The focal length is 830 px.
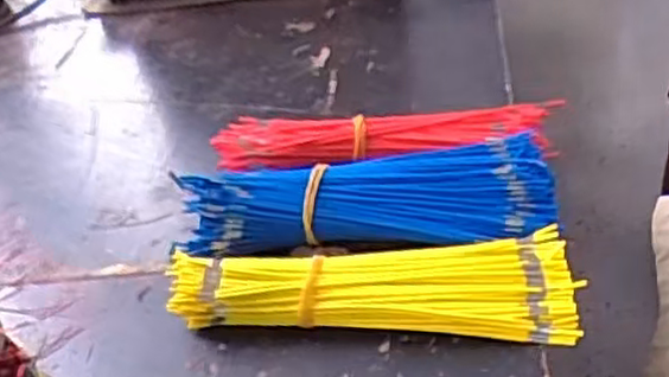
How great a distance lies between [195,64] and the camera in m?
0.823

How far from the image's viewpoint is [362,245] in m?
0.538

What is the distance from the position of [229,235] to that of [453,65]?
11.05 inches

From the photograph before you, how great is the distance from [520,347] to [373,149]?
0.217m

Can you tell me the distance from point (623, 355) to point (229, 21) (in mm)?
707

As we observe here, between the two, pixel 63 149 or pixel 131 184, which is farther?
pixel 63 149

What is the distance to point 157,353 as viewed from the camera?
510mm

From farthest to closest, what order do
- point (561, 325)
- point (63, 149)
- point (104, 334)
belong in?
point (63, 149) → point (104, 334) → point (561, 325)

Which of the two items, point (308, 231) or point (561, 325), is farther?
point (308, 231)

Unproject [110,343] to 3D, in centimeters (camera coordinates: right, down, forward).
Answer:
(-13.4, 9.5, 52.5)

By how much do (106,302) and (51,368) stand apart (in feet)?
0.179

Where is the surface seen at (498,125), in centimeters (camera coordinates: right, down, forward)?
(12.0, -4.6, 59.6)

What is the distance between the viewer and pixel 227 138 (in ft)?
2.105

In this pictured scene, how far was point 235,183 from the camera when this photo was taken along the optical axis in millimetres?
559

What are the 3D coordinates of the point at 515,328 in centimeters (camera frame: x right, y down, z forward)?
(10.1, 7.9, 45.0)

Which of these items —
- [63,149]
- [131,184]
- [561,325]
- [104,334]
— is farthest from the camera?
[63,149]

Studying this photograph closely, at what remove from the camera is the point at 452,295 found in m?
0.466

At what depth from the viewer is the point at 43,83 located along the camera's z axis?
2.759 feet

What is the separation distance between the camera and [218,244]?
0.551m

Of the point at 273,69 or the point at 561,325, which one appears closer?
the point at 561,325

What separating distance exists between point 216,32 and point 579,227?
728mm

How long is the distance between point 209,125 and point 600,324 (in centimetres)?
73.5

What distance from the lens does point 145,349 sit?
0.516 meters
